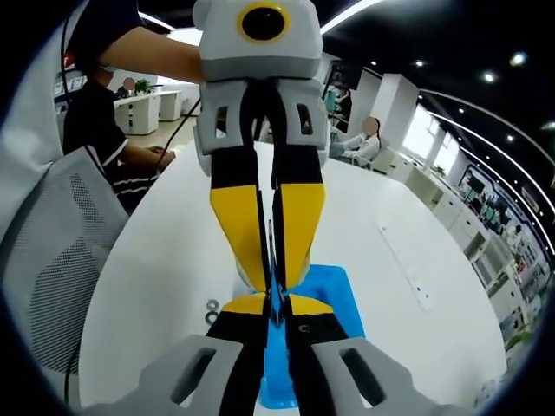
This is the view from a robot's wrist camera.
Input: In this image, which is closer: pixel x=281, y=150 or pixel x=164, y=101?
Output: pixel x=281, y=150
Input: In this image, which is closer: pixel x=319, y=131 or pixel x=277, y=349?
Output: pixel x=319, y=131
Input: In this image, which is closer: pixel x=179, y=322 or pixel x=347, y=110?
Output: pixel x=179, y=322
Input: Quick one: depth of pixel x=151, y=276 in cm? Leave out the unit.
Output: 19.8
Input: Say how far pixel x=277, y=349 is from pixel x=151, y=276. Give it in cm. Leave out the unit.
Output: 19.1
